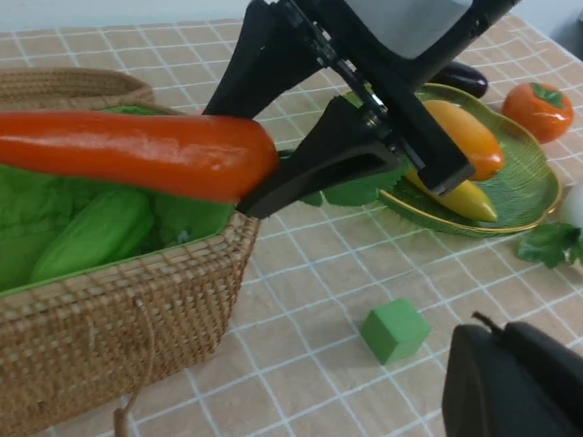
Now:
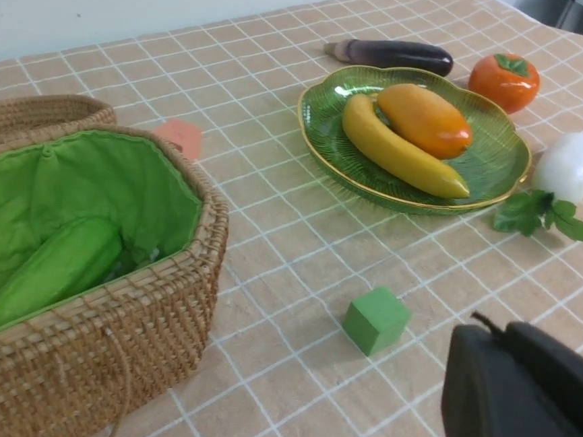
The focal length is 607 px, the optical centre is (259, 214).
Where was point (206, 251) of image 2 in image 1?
[239, 238]
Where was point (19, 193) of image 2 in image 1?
hidden
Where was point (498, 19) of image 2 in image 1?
[533, 52]
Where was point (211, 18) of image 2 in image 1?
hidden
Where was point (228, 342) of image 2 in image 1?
[246, 331]
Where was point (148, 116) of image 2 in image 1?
[182, 102]
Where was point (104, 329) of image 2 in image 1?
[135, 300]
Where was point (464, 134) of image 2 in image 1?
[495, 158]
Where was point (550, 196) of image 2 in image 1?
[577, 231]
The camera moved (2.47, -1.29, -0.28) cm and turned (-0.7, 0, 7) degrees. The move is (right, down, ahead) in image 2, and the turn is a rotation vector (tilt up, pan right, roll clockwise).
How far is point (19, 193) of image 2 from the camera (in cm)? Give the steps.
Same point in image 1: hidden, so can't triangulate
Depth by eye ≈ 43.8 cm
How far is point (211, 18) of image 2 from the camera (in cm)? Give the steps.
Same point in image 1: hidden, so can't triangulate
Depth by eye ≈ 88.7 cm
